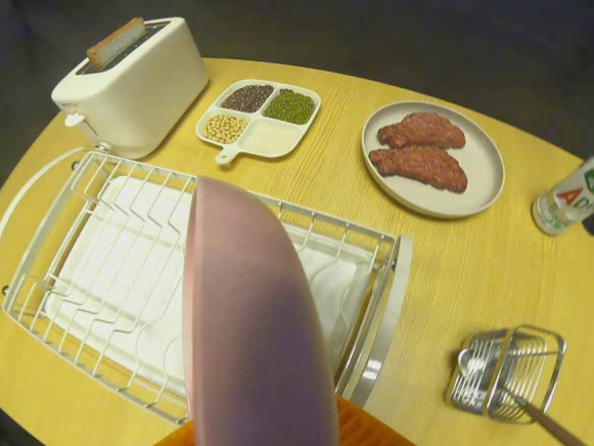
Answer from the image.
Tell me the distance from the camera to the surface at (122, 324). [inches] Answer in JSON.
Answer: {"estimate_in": 13}
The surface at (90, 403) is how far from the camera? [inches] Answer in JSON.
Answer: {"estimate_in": 11}
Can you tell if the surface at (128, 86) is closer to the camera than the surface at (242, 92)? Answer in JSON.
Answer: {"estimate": true}
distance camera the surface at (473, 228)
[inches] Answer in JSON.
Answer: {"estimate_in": 15}
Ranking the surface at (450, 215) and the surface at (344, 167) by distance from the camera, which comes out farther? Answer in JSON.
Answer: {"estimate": "surface at (344, 167)"}
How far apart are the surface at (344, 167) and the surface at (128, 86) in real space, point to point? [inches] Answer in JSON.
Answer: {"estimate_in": 12}
